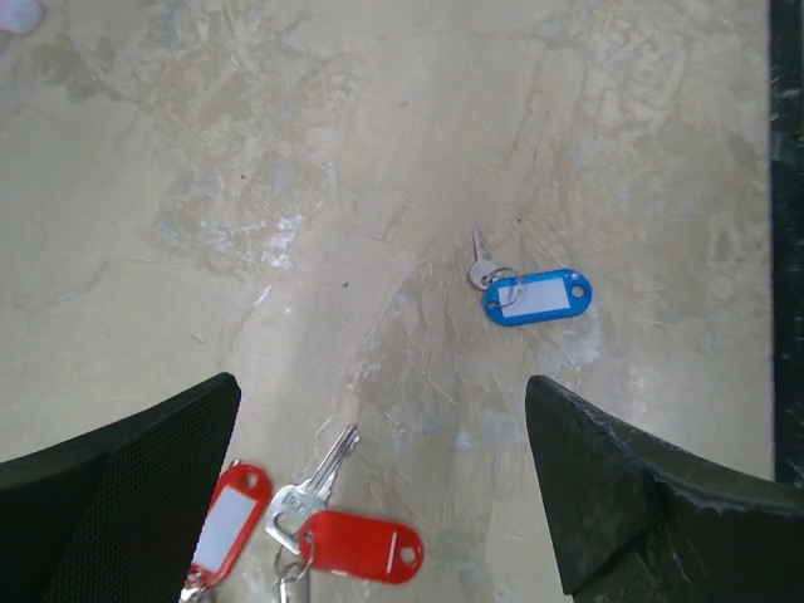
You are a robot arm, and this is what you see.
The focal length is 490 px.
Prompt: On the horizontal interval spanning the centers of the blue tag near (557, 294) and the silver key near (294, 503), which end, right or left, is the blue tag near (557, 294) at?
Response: right

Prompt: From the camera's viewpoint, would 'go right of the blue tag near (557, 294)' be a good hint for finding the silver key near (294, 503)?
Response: no

